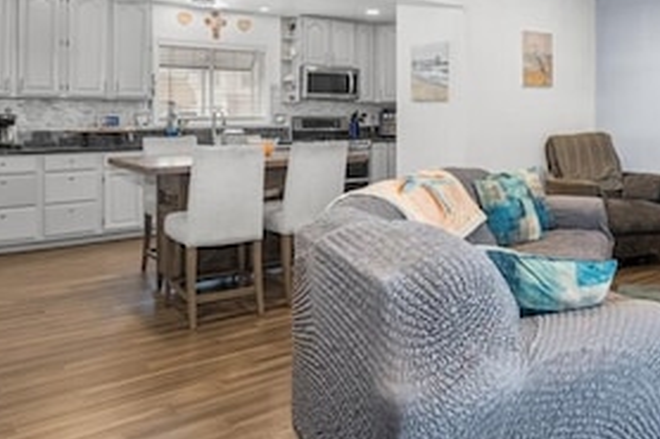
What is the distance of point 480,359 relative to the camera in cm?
142

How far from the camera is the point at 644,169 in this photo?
540cm

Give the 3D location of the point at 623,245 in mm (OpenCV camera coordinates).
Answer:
(2288, 222, 4527)

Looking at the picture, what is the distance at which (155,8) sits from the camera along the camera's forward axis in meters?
6.85

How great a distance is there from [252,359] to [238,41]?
476cm

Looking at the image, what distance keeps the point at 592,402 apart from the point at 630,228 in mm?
3393

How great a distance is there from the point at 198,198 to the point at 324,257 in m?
2.21

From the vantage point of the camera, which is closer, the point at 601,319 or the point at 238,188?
the point at 601,319

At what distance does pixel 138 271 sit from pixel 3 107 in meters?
2.46

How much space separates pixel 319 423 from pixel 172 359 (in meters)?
1.75

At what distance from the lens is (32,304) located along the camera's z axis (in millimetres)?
4643

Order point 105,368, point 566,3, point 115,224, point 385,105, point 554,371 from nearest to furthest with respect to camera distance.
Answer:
point 554,371 → point 105,368 → point 566,3 → point 115,224 → point 385,105

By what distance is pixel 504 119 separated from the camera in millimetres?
5287

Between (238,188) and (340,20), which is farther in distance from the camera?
(340,20)

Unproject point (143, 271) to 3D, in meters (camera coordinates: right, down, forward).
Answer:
(-1.32, 0.34, 5.29)

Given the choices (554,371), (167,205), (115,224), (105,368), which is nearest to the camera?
(554,371)

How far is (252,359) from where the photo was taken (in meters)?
3.46

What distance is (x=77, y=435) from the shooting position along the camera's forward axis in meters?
2.84

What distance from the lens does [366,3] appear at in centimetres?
624

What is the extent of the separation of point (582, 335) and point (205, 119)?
6274 millimetres

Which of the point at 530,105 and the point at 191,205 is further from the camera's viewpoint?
the point at 530,105

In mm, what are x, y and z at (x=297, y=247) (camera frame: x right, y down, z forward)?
(-82, 79, 2152)

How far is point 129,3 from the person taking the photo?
6.54 meters
